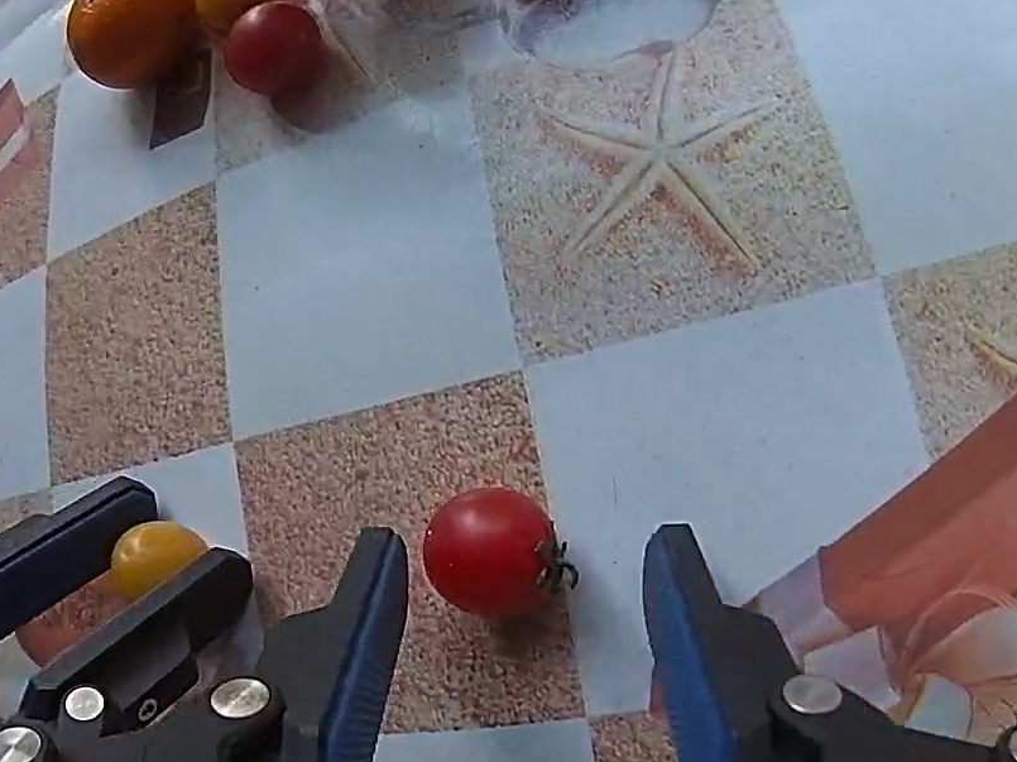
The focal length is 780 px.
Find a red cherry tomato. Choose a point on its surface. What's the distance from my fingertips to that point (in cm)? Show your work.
Where the fingertips would meet: pixel (527, 570), depth: about 12.9 cm
Red cherry tomato: pixel (488, 550), depth: about 11.9 cm
Ahead = object depth - fingertip depth = 11.9 - 12.9 = -1.0 cm
Right of the fingertips: about -0.6 cm
Down from the fingertips: about -0.6 cm
Distance = sqrt(ahead^2 + right^2 + down^2) = sqrt((-1.0)^2 + (-0.6)^2 + (-0.6)^2) = 1.3 cm
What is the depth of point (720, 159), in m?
0.136
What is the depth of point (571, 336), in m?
0.139
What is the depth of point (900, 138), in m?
0.127
